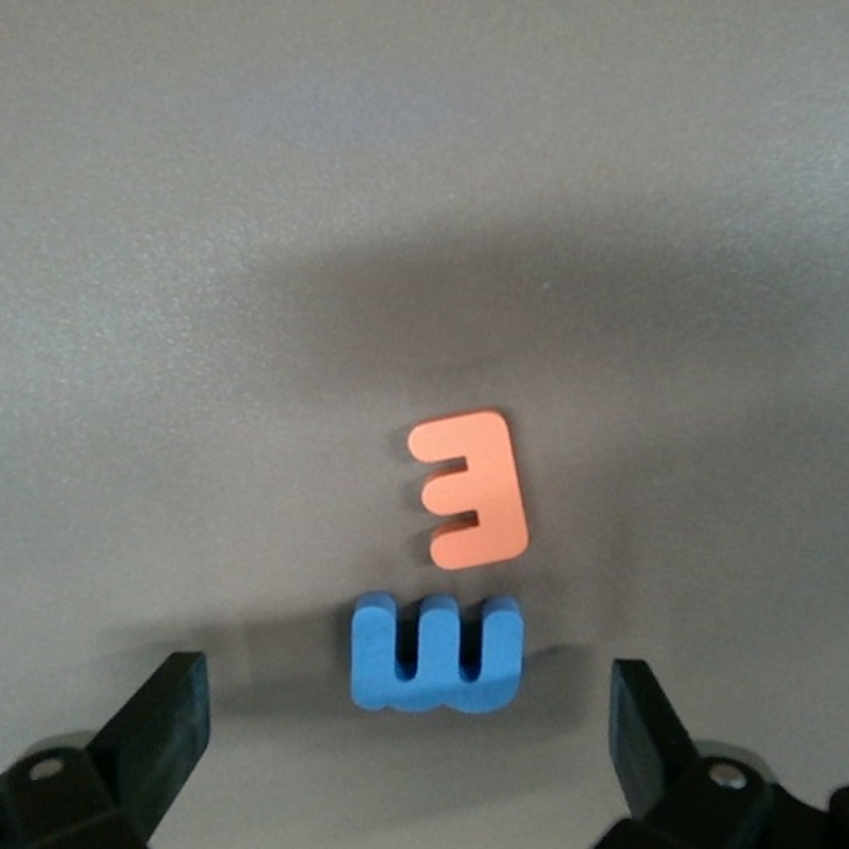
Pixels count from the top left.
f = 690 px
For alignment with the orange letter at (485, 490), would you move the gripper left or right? The orange letter at (485, 490)? right.
